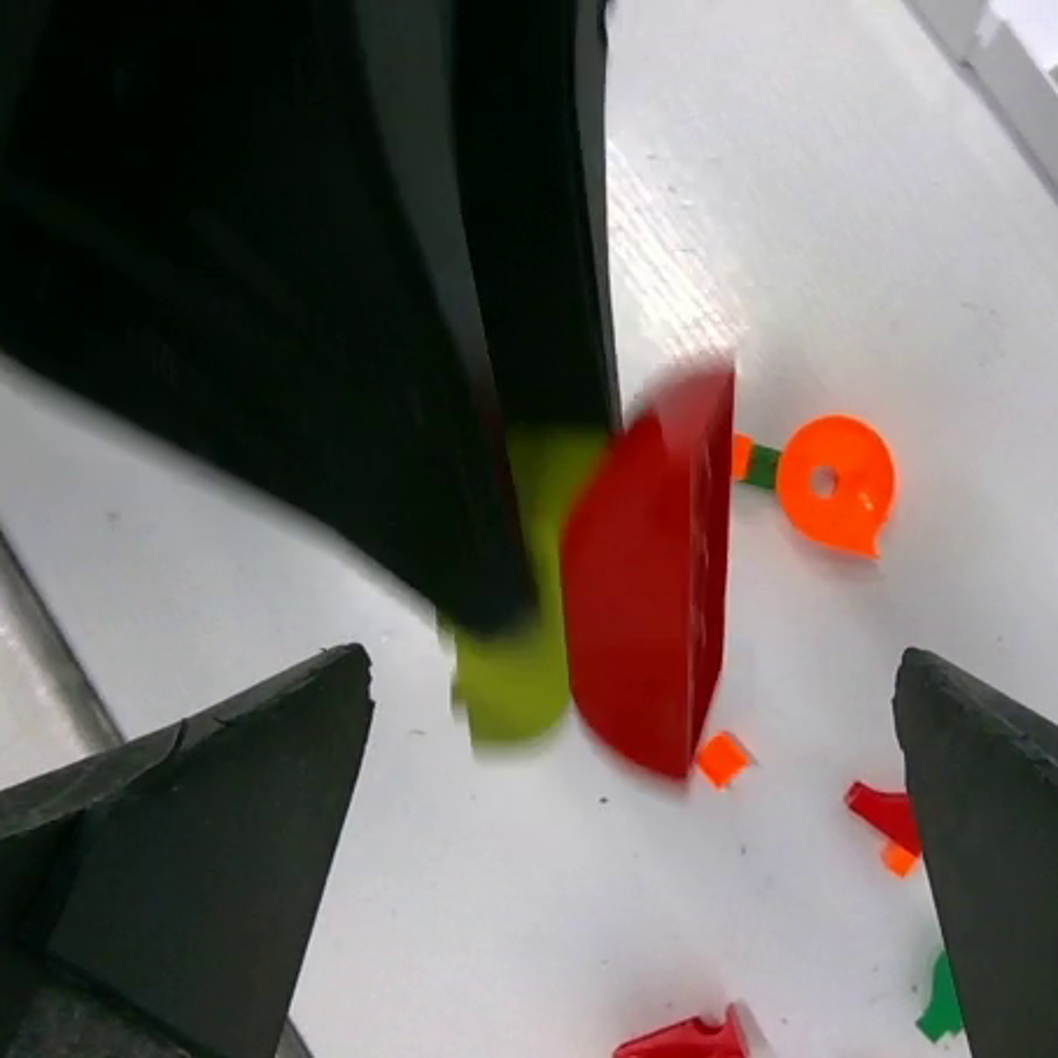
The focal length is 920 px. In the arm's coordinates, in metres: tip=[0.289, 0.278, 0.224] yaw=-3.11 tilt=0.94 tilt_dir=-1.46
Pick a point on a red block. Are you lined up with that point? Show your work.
Red block: pixel (646, 530)
Going straight down, the gripper lands at: (628, 668)
Error right in the picture ≈ 0.007 m
Error up in the picture ≈ 0.020 m
Picture right, in the arm's axes = (cos(yaw), sin(yaw)) = (cos(-3.11), sin(-3.11)) = (-1.000, -0.032)
Picture up, in the arm's axes = (-sin(yaw), cos(yaw)) = (0.032, -1.000)
Move = error right × picture right + error up × picture up = 0.007 × (-1.000, -0.032) + 0.020 × (0.032, -1.000) = (-0.006, -0.020) m
Goal = tip + move = (0.289, 0.278) + (-0.006, -0.020) = (0.283, 0.258) m
Distance to move = √((-0.006)² + (-0.020)²) = 0.021 m
Lined up (within 0.02 m)? 0.021 ≥ 0.02, so no
